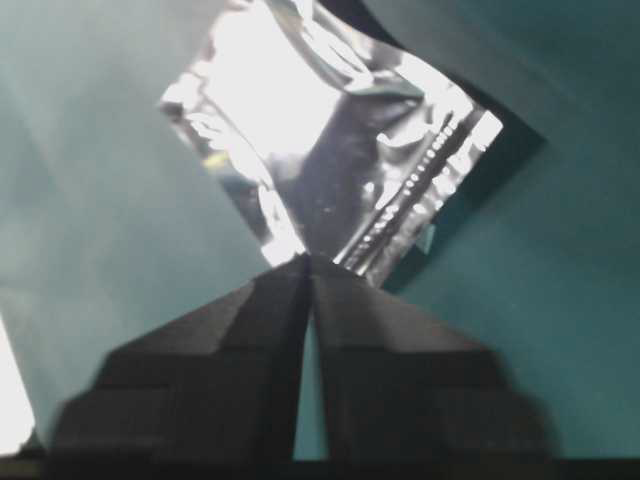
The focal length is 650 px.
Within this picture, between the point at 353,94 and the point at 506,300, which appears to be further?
the point at 353,94

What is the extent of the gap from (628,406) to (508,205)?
82 mm

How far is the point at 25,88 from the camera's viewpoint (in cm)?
50.3

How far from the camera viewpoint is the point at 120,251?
400 millimetres

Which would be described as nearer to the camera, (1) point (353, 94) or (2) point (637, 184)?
(2) point (637, 184)

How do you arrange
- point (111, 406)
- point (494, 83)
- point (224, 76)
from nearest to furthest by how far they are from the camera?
point (111, 406)
point (494, 83)
point (224, 76)

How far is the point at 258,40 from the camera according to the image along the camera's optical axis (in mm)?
345

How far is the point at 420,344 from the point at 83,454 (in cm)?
4.7

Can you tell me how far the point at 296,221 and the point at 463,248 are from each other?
89 millimetres

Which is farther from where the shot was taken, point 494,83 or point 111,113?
point 111,113

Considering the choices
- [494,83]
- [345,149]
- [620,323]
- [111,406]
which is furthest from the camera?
[345,149]

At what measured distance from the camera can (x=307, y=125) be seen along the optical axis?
31.7 centimetres

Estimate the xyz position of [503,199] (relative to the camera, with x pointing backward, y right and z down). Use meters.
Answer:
(-0.250, 0.072, -0.019)

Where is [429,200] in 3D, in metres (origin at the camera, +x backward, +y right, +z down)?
(-0.270, 0.047, -0.020)

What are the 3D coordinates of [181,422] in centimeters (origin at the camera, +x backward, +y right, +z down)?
(-7.9, -1.6, 2.1)

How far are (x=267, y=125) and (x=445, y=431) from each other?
273 millimetres

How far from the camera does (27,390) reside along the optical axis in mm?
451

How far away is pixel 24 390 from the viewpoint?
45.4 centimetres

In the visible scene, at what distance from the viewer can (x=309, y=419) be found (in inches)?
11.75

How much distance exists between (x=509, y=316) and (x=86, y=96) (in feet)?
1.10

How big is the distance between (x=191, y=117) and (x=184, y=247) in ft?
0.25

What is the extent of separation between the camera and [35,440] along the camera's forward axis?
0.44m

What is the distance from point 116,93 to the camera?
1.394 ft
